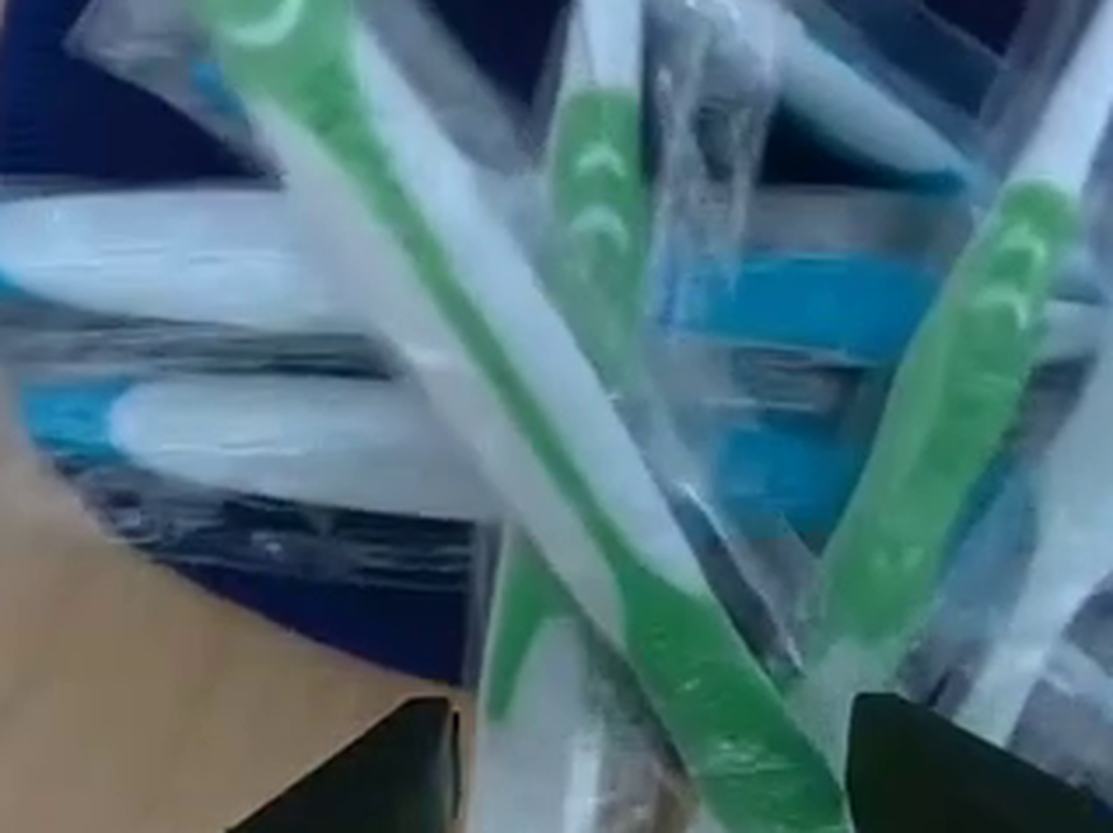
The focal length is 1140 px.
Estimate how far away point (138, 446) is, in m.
0.118
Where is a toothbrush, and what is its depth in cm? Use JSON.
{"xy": [411, 232], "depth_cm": 10.1}
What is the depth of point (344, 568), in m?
0.128
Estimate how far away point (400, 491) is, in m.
0.121
